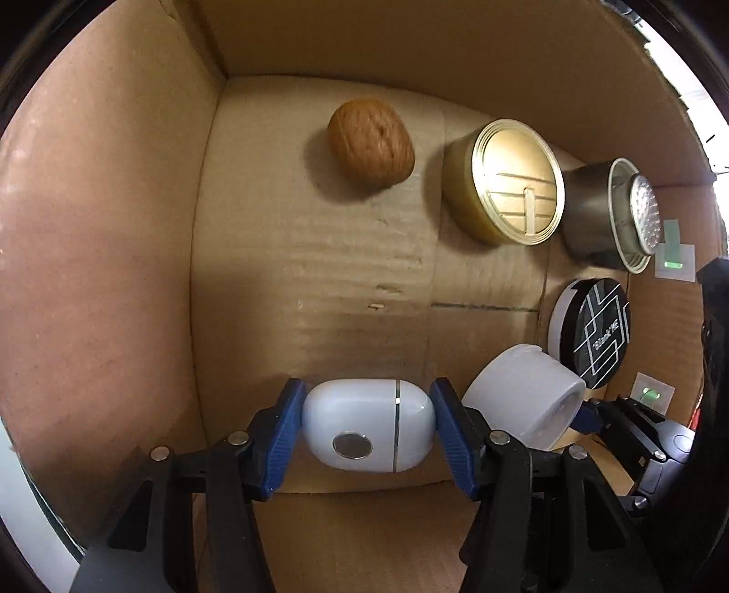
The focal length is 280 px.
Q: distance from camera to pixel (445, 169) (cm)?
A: 12.3
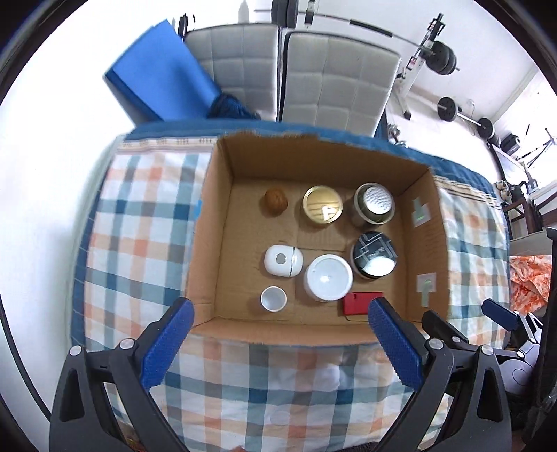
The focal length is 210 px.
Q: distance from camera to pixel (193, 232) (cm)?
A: 22.3
